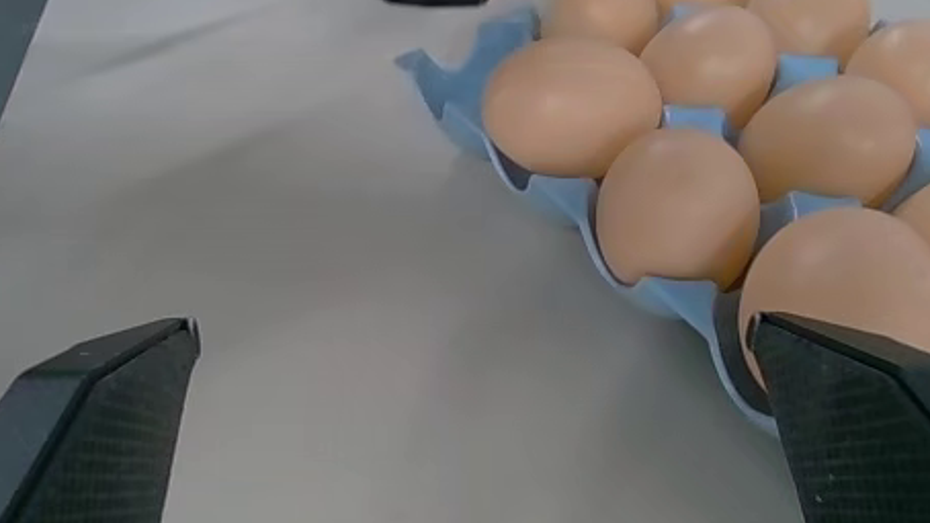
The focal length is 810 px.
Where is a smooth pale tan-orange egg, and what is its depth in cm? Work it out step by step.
Position in the image: (679, 195)
Edges: (597, 204), (758, 211)
Span in pixels = √((758 - 597)² + (211 - 204)²) = 161 px
Physical span ≈ 4.2 cm
Depth = focal length × physical span / span in pixels = 810 × 4.2 / 161 = 21.1 cm
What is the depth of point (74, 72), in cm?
34.3
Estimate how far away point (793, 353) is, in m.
0.094
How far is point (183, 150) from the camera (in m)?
0.300
